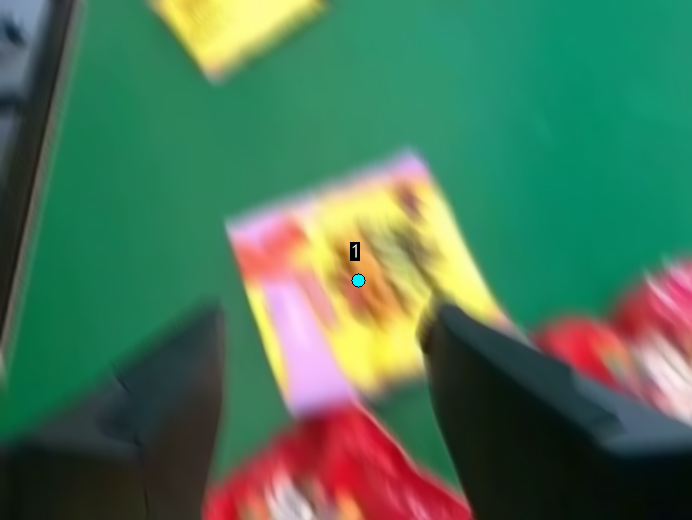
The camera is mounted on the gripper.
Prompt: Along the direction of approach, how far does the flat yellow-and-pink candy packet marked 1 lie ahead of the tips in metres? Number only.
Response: 0.082

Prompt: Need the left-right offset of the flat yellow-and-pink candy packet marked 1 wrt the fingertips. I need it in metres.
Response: right: 0.017

